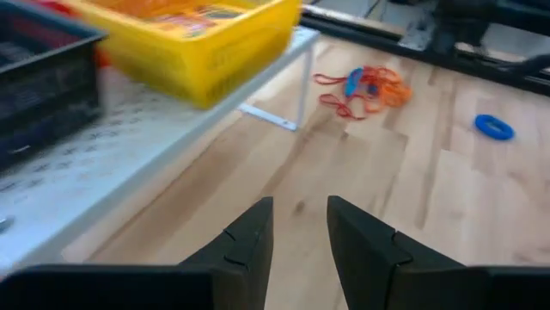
Prompt: Would the black basket @ column 50, row 104 have to move rightward in the picture to reach its centre?
Response: Yes.

Prompt: Would the yellow basket @ column 192, row 50 mostly fit inside a crop of the image's left half?
Response: Yes.

Prompt: Would a gripper entering from the left border of the photo reach the black basket @ column 50, row 104 sooner than one entering from the right border?
Response: Yes.

Prompt: Which way must the camera pan, right or left, for the yellow basket @ column 192, row 50 to leave the frame without ever passing the middle?
Response: Right.

